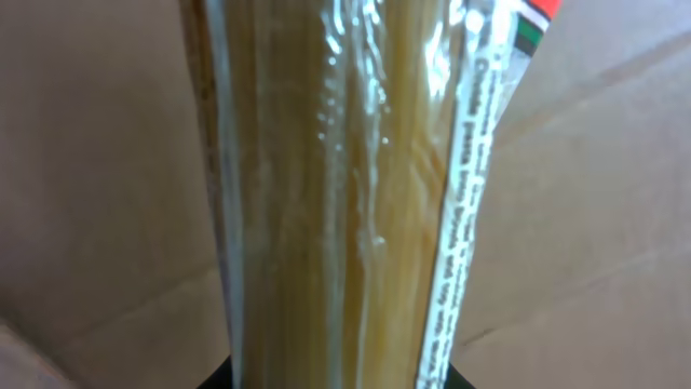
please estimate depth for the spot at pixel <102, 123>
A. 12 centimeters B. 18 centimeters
B. 18 centimeters

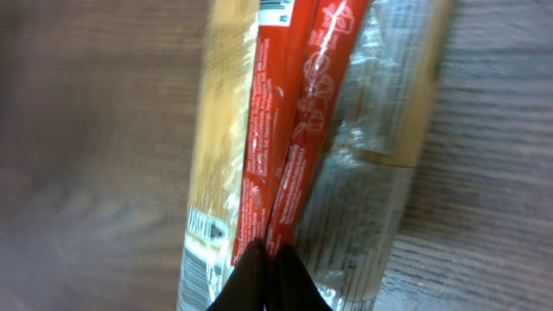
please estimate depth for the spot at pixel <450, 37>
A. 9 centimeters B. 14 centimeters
A. 9 centimeters

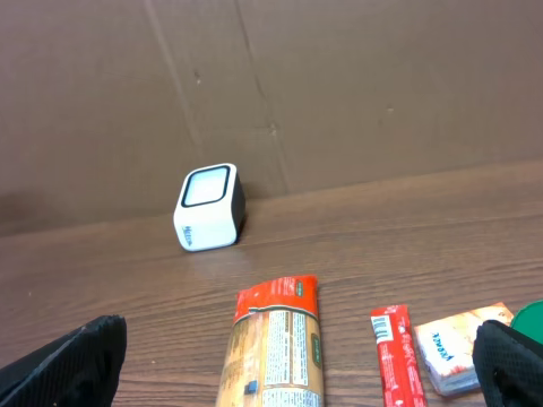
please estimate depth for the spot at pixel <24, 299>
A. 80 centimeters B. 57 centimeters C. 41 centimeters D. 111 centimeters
B. 57 centimeters

